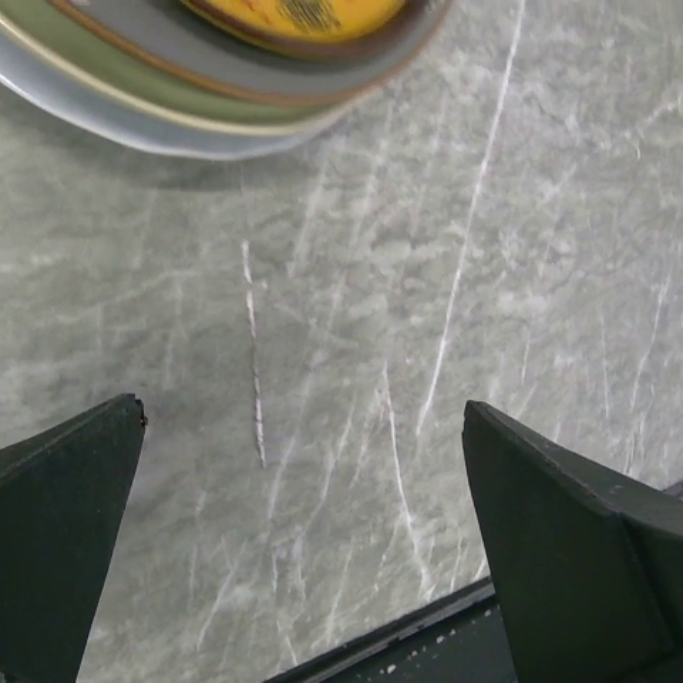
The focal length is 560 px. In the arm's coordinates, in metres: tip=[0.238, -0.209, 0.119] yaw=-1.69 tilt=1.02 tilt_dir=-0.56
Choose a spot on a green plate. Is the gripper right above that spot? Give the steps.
Green plate: at (33, 20)
Where the gripper would land: (169, 384)
Offset right in the image ≈ -0.062 m
Offset up in the image ≈ 0.099 m
Image right, in the arm's axes = (cos(yaw), sin(yaw)) = (cos(-1.69), sin(-1.69)) = (-0.119, -0.993)
Image up, in the arm's axes = (-sin(yaw), cos(yaw)) = (0.993, -0.119)
Move = offset right * image right + offset up * image up = -0.062 * (-0.119, -0.993) + 0.099 * (0.993, -0.119) = (0.106, 0.050) m
Target = tip + move = (0.238, -0.209) + (0.106, 0.050) = (0.344, -0.159) m
Distance to move = sqrt(0.106^2 + 0.050^2) = 0.117 m
Lined up (within 0.02 m)? 0.117 >= 0.02, so no
